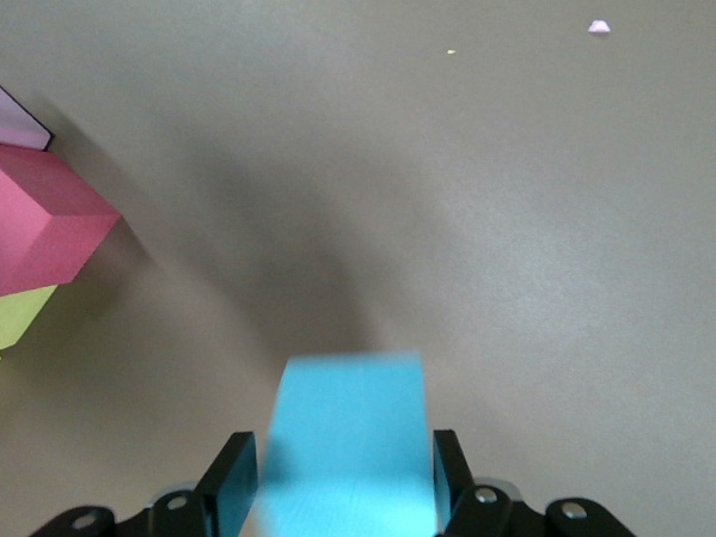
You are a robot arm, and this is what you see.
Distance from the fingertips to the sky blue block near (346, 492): 18 mm.
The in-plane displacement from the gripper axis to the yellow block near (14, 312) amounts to 216 mm to the left and 24 mm up.
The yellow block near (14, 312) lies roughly 254 mm from the fingertips.
